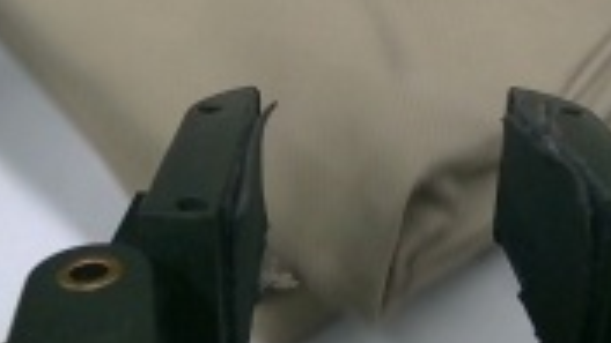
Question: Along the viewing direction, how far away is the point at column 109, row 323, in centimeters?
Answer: 6.4

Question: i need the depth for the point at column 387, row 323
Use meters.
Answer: 0.153

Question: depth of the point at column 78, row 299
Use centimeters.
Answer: 6.7

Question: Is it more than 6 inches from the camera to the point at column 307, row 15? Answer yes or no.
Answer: Yes.

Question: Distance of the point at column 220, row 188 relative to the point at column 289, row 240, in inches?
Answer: 3.0

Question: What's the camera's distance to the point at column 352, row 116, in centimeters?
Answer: 17.2

